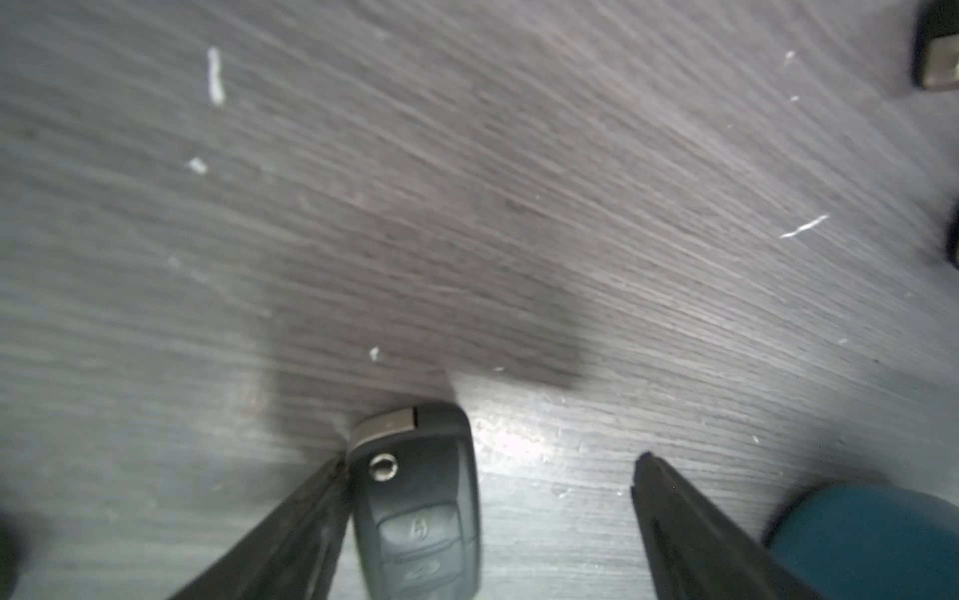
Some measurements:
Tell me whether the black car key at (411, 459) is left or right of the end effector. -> left
